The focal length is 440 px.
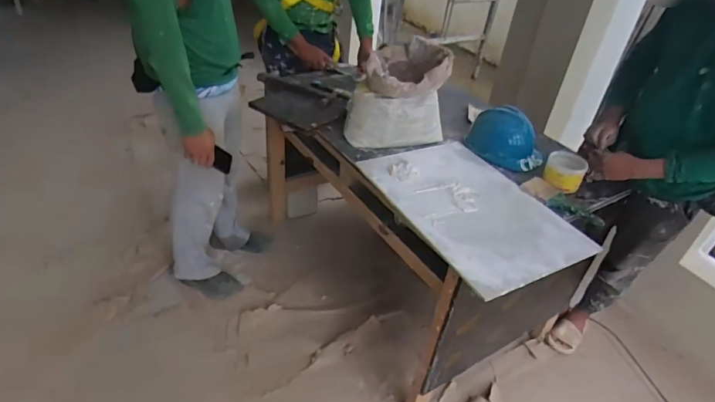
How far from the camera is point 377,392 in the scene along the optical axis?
5.241ft

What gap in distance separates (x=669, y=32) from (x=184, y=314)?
1881 millimetres

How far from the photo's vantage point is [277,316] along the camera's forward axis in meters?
1.784

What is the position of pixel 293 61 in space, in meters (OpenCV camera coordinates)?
(-0.295, -0.640, 2.020)

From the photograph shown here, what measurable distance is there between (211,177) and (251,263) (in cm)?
54.2

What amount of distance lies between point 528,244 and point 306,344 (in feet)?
3.238

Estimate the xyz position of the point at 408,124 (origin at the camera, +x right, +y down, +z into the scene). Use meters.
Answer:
(0.158, -0.238, 1.369)

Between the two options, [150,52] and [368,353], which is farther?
[368,353]

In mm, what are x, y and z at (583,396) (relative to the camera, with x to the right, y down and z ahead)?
(839, 726, 1631)

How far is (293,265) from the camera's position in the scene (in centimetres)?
205.8

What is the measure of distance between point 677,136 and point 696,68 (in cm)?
18.0

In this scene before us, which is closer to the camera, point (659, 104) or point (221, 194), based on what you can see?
point (659, 104)

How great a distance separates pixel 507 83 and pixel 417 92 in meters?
1.188

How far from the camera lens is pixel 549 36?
2.025m

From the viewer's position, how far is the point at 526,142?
1454 mm

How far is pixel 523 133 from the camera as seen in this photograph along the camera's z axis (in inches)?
57.03

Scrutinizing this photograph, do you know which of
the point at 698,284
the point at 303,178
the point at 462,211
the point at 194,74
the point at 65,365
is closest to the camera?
the point at 462,211

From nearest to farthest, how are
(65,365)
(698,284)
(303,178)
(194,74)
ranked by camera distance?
(194,74)
(65,365)
(698,284)
(303,178)

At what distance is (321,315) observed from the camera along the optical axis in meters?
1.782

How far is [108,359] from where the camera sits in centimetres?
160.4

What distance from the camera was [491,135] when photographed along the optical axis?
141.8cm

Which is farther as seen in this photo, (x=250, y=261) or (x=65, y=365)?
(x=250, y=261)

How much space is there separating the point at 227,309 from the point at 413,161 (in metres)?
0.980
